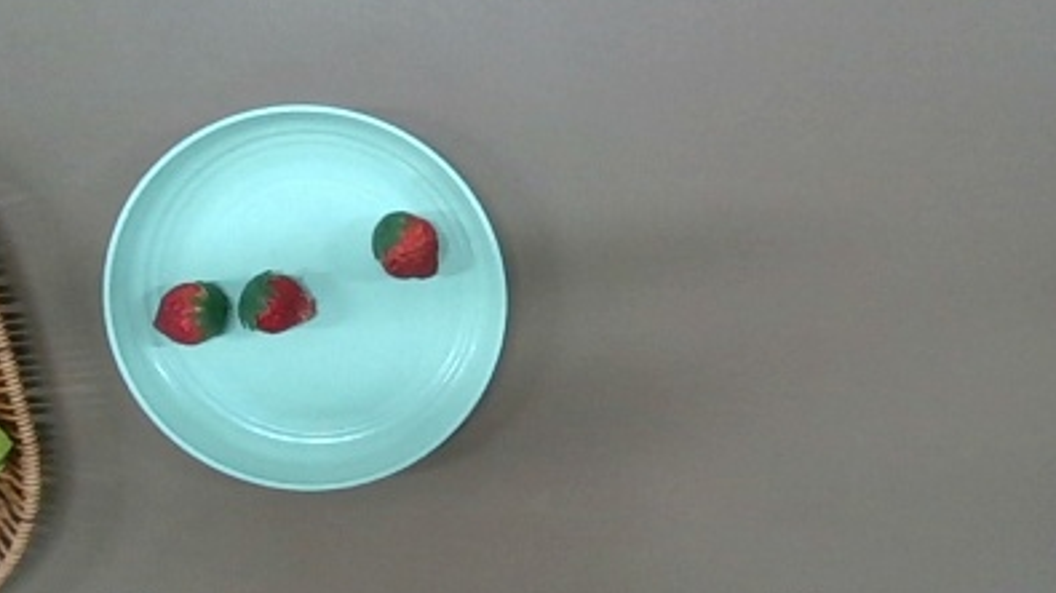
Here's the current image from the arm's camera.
Operator: Which half of the photo could you skip when looking for the plate at 338,402, left or right? Return JSON.
Robot: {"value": "right"}
Operator: If the plate at 338,402 is the target, which direction of camera turn would correct the aim, left or right? Return JSON.
Robot: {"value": "left"}
